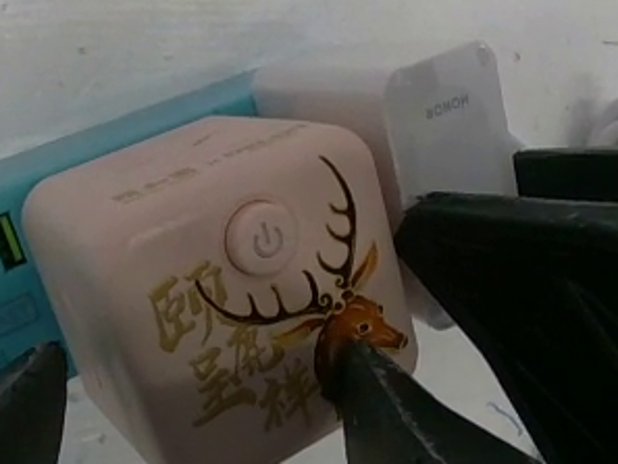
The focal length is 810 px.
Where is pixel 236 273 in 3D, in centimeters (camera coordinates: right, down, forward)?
(-1.2, 0.7, 13.6)

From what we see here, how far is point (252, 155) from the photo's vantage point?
13.9cm

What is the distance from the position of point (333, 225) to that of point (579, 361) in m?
0.046

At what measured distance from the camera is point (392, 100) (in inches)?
5.94

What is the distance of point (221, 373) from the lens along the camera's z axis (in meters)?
0.137

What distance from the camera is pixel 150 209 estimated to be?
0.129 meters

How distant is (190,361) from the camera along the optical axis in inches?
5.26

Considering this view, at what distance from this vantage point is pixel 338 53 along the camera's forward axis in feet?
0.796

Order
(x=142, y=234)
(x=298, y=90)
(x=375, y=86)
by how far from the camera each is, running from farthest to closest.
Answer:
1. (x=298, y=90)
2. (x=375, y=86)
3. (x=142, y=234)

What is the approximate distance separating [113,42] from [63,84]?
17mm

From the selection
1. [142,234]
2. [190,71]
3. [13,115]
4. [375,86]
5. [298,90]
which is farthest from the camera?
[190,71]

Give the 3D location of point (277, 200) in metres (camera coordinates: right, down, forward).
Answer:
(-0.005, -0.005, 0.138)

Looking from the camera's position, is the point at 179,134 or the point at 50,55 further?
the point at 50,55

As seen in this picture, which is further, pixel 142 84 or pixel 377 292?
pixel 142 84

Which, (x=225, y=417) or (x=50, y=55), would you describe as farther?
(x=50, y=55)

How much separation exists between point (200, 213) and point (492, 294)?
2.06 inches

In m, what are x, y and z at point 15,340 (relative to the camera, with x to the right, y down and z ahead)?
(-0.065, 0.024, 0.176)

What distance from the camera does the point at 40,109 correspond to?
0.200 meters

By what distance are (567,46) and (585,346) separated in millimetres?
188

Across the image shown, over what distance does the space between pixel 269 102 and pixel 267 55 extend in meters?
0.051

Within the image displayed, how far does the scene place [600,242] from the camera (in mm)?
121

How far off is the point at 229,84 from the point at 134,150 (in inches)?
2.28

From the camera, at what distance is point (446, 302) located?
153mm
